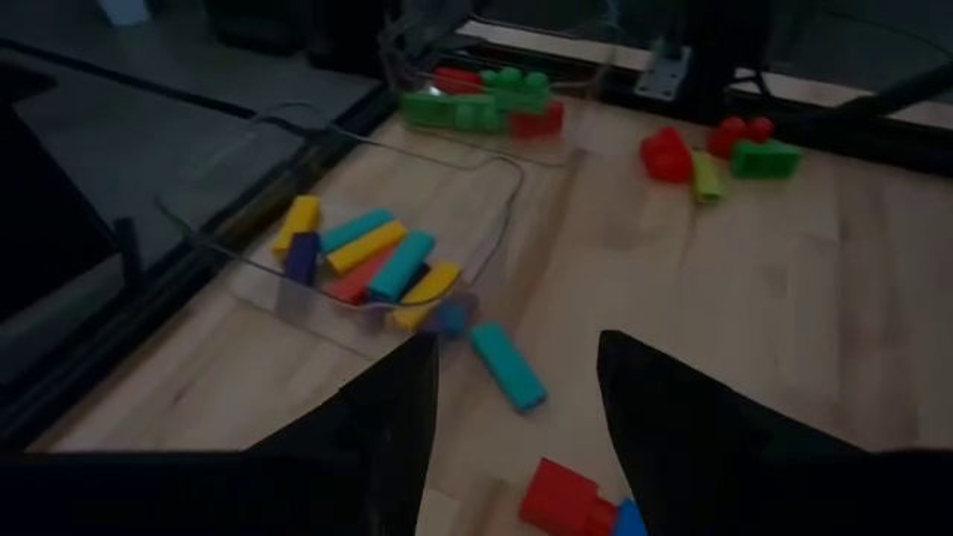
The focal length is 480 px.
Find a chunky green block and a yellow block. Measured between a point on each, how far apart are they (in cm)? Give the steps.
Chunky green block: pixel (763, 161), depth ≈ 52.4 cm
Yellow block: pixel (349, 255), depth ≈ 43.3 cm
Gap across the image ≈ 44.0 cm
Depth gap = 52.4 - 43.3 = 9.1 cm
Total distance = √(gap across the image² + depth gap²) = √(44.0² + 9.1²) = 44.9 cm
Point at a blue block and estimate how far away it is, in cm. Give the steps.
Position in the image: (517, 380)
Edges: (478, 326), (535, 406)
Apparent size = √((535 - 478)² + (406 - 326)²) = 98 px
True size ≈ 7.8 cm
Depth = focal length · true size / apparent size = 480 · 7.8 / 98 = 38.2 cm
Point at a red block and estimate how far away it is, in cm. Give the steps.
Position in the image: (663, 151)
Edges: (645, 167), (686, 150)
Apparent size = √((686 - 645)² + (167 - 150)²) = 44 px
True size ≈ 4.6 cm
Depth = focal length · true size / apparent size = 480 · 4.6 / 44 = 50.2 cm
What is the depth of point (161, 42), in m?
2.81
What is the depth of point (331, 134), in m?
0.56
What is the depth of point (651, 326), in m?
0.40
